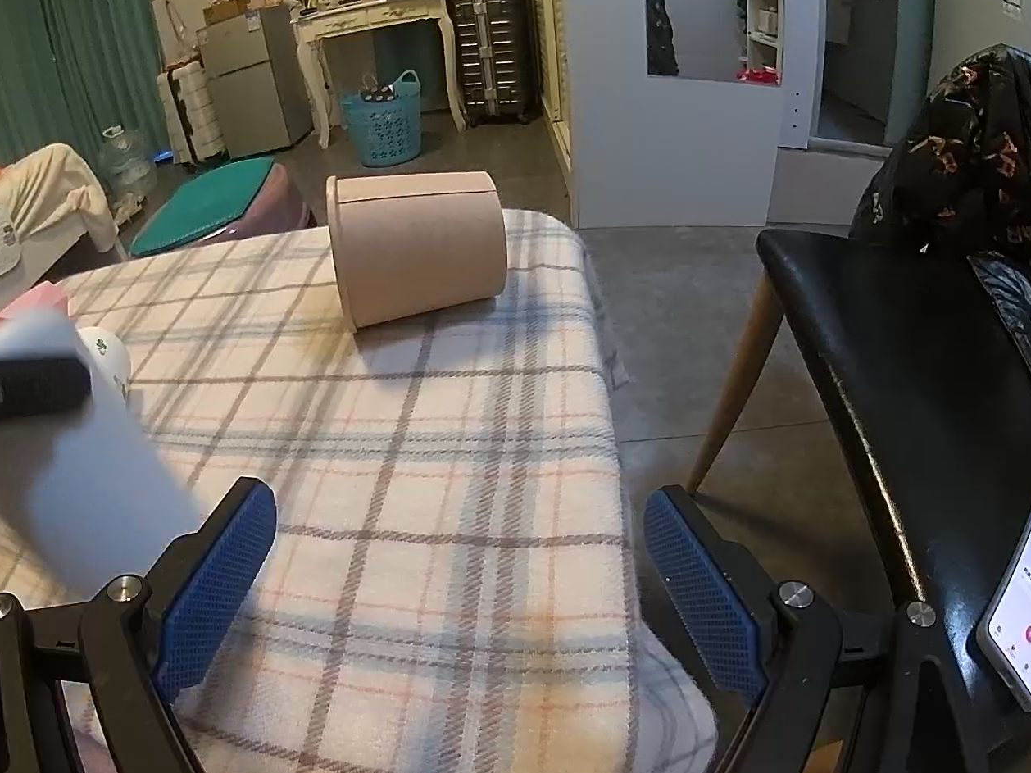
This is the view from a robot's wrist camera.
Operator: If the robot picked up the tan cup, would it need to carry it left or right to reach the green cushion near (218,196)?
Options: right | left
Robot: left
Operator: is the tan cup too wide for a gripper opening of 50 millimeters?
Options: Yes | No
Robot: Yes
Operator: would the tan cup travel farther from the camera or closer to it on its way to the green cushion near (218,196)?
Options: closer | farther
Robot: farther
